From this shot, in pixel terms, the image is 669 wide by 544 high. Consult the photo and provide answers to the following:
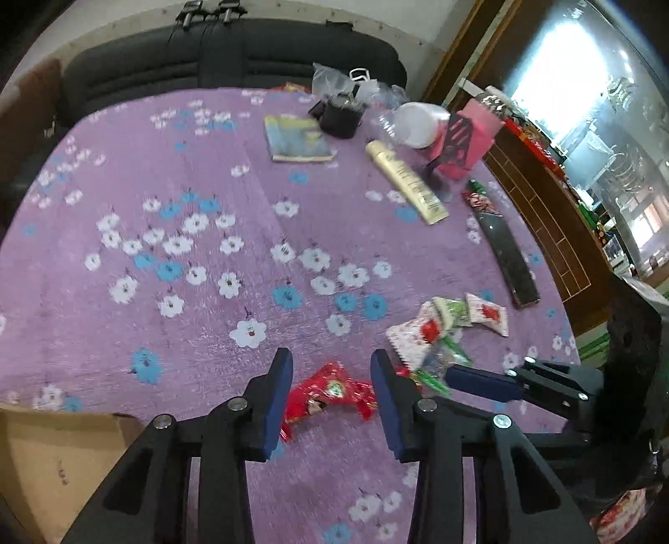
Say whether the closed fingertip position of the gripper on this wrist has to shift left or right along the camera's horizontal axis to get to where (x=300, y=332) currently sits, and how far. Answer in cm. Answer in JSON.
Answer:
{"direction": "left", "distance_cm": 2.2}

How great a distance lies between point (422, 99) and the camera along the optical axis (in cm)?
116.9

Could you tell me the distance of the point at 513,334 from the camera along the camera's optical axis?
0.262 m

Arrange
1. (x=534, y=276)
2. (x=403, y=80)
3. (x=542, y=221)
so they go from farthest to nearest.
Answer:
(x=403, y=80) > (x=542, y=221) > (x=534, y=276)

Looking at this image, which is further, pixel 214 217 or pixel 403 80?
pixel 403 80

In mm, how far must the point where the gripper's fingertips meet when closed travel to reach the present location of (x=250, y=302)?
88

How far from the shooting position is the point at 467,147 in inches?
11.46

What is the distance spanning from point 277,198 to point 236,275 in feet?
0.320

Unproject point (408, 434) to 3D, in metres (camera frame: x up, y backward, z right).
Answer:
(-0.045, -0.068, 0.024)

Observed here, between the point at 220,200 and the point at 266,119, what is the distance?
0.179 m

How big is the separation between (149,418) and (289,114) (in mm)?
421

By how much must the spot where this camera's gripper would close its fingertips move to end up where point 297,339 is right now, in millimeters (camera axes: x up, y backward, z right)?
(-3, -58, -24)

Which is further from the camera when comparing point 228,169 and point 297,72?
point 297,72

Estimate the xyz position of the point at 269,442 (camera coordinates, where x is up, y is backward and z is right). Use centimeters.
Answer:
(-5.0, -7.2, -2.0)

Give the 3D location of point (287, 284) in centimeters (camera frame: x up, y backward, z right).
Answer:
(0.3, -20.5, -3.5)

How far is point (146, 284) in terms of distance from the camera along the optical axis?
168mm

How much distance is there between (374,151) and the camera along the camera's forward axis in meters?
0.316

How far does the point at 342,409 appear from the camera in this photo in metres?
0.175

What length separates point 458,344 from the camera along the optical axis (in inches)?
9.09

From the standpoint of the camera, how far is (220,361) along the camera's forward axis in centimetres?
16.5

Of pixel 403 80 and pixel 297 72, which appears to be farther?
pixel 403 80

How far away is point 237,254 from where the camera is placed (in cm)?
20.4

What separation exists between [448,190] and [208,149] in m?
0.352

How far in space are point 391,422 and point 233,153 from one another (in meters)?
0.310

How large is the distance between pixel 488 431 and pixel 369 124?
470 millimetres

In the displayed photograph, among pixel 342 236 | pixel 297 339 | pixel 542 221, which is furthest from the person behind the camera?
pixel 542 221

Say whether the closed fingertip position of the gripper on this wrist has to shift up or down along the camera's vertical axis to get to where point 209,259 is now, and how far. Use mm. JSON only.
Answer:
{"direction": "up", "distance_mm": 59}
